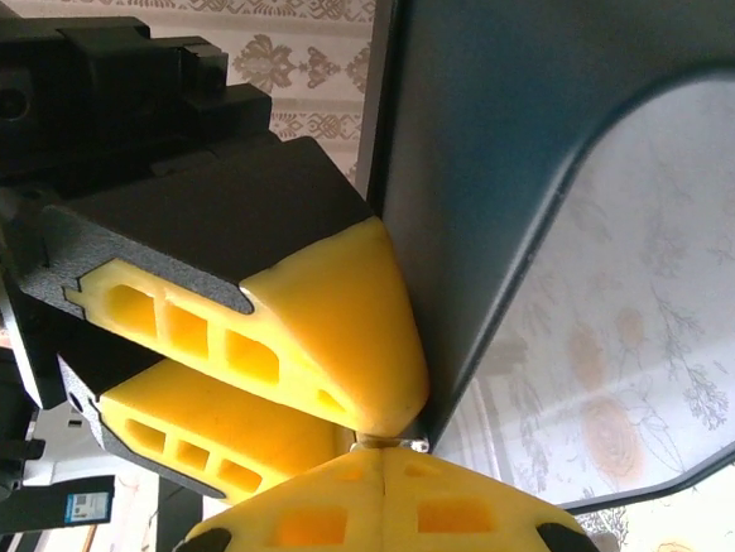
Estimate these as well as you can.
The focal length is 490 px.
**Relative to the camera, is point (407, 198) farther off than the small blue tag seen at (89, 498)?
a) Yes
b) No**
b) No

**distance from camera to point (41, 417)?
a) 34 cm
b) 13 cm
c) 21 cm
d) 8 cm**
a) 34 cm

**Does point (58, 89) fall at a range of less than 5 cm from the camera?
a) Yes
b) No**
b) No

**If you measured straight from point (267, 244) to the small blue tag seen at (89, 498) with a ruler, what would you get?
a) 104 cm
b) 200 cm**
a) 104 cm

**Range to point (225, 489)?
a) 18 cm
b) 11 cm
c) 4 cm
d) 7 cm**
b) 11 cm

**Range to point (297, 432)?
a) 7 cm
b) 11 cm
c) 17 cm
d) 5 cm**
b) 11 cm

**depth from camera for point (267, 244)
a) 5 cm
b) 8 cm**
b) 8 cm

**What's the camera's distance to point (427, 221)?
a) 5 cm
b) 9 cm**
b) 9 cm

